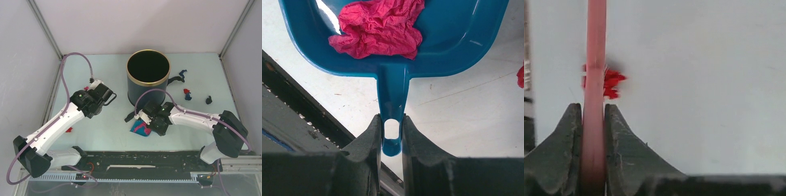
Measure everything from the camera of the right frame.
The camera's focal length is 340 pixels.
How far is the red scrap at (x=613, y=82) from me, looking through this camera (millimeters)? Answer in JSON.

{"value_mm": 376}

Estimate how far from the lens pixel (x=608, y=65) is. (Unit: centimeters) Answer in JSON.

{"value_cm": 38.0}

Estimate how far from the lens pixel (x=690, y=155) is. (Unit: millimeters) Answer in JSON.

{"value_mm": 365}

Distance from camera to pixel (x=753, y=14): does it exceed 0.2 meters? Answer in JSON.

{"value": true}

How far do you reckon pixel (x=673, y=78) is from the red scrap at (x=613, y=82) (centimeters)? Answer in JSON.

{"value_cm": 6.8}

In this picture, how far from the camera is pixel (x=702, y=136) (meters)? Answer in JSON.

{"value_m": 0.353}

